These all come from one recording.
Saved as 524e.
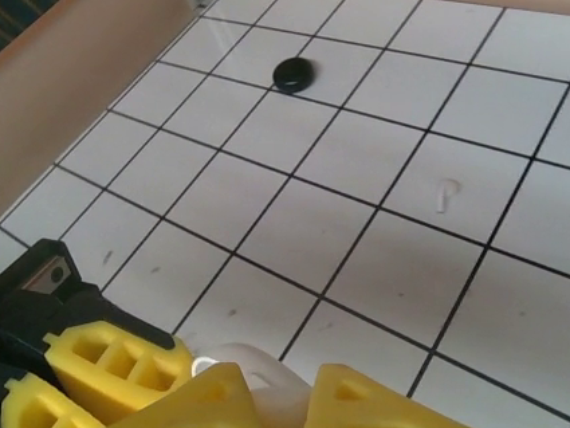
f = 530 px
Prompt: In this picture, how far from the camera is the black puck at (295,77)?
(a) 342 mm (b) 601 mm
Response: (b)

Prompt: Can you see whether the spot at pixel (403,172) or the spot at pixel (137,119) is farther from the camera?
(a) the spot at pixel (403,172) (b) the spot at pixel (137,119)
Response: (b)

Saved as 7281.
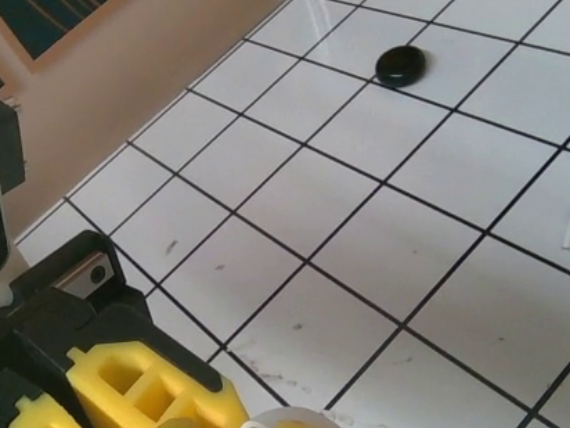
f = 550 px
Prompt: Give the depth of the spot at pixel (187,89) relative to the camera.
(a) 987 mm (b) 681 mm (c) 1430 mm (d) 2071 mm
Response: (b)

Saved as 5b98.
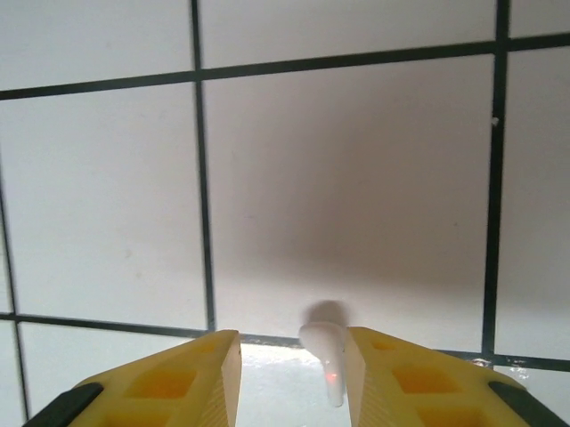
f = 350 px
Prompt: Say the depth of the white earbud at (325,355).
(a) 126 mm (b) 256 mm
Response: (a)

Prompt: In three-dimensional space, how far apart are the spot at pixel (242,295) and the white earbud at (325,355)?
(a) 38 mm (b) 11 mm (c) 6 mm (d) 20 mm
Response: (a)

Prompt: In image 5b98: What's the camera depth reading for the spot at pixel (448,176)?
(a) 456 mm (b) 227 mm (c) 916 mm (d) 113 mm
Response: (d)

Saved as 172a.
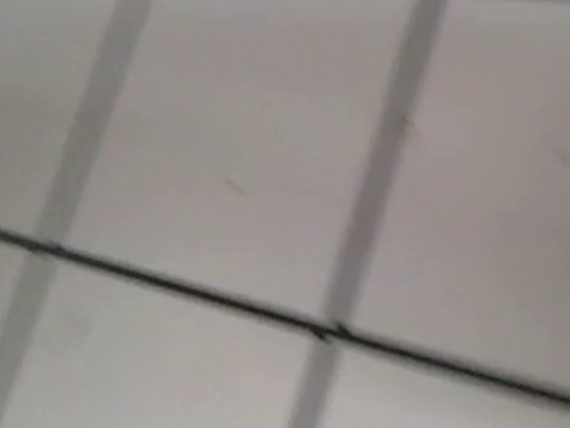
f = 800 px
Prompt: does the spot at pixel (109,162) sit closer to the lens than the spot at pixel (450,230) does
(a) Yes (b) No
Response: (b)

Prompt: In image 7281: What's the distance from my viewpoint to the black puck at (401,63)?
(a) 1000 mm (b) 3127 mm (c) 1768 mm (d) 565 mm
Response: (d)

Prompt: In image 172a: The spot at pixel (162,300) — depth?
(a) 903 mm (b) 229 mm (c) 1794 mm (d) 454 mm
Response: (b)

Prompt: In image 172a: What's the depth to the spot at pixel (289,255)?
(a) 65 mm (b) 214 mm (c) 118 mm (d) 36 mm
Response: (b)

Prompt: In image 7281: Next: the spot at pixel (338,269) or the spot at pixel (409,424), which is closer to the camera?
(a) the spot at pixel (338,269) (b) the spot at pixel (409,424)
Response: (b)

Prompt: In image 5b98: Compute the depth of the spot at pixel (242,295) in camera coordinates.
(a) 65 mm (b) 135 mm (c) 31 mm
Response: (b)

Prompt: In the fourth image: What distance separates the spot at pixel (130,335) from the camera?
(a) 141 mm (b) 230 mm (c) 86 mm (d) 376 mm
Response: (b)

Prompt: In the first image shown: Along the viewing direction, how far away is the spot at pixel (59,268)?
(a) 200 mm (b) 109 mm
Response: (a)

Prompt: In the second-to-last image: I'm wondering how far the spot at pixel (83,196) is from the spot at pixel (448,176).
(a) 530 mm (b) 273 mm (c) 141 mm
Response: (c)

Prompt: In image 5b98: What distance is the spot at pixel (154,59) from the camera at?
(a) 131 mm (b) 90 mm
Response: (a)

